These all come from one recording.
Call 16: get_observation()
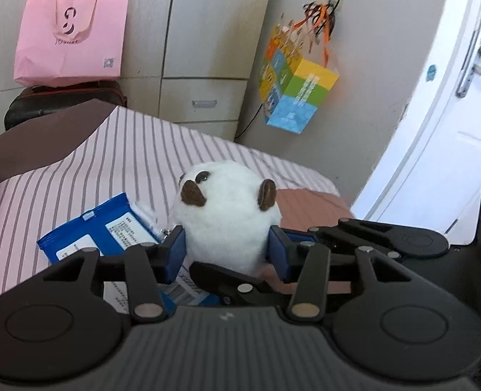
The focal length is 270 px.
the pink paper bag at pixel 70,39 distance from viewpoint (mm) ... 442
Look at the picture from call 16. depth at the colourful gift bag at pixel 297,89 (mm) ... 500
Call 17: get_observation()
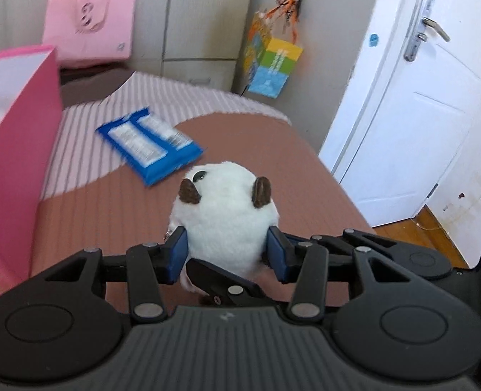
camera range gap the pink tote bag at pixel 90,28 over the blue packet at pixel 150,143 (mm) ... 304
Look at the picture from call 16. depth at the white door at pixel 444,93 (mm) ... 365
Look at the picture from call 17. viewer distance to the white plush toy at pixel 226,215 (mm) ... 137
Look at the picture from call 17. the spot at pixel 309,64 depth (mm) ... 603
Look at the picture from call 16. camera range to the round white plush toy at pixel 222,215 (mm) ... 134
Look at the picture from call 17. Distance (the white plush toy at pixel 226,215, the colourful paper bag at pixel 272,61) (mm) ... 598
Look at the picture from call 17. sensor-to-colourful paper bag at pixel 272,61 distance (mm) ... 614
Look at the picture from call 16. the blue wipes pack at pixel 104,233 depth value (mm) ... 149
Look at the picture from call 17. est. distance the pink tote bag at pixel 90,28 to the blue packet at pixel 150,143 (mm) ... 612
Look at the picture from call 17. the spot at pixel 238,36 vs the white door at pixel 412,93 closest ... white door at pixel 412,93
